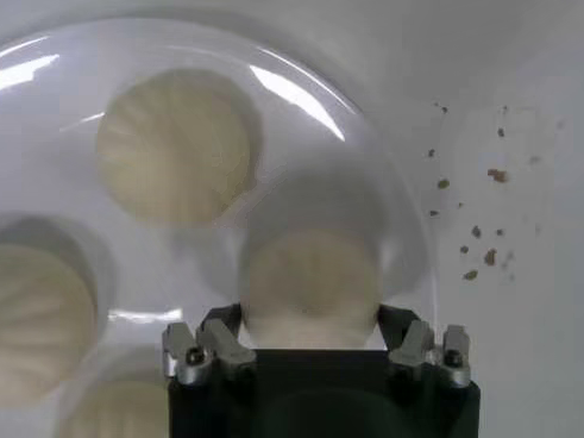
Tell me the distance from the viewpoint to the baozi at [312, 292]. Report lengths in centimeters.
22.5
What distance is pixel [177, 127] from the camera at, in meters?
0.205
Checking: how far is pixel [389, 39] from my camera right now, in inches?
10.1
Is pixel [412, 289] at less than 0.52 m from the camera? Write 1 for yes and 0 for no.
1
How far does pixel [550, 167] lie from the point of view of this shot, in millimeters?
273
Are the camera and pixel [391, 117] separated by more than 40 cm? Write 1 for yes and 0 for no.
0
